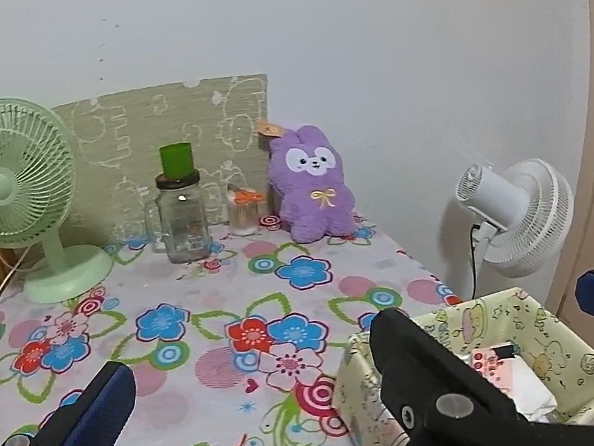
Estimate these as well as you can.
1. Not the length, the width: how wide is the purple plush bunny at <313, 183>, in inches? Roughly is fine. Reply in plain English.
Measured across, the purple plush bunny at <313, 183> comes to 5 in.
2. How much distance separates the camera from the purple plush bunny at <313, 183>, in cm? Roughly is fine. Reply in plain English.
In camera coordinates, the purple plush bunny at <313, 183> has a depth of 62 cm.
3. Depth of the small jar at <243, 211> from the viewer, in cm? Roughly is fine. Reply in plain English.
The z-distance from the camera to the small jar at <243, 211> is 65 cm.
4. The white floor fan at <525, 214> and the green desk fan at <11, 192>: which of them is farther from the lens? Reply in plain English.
Between the white floor fan at <525, 214> and the green desk fan at <11, 192>, the more distant from the lens is the white floor fan.
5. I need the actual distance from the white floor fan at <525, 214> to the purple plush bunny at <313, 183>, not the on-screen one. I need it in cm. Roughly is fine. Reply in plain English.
The Euclidean distance from the white floor fan at <525, 214> to the purple plush bunny at <313, 183> measures 48 cm.
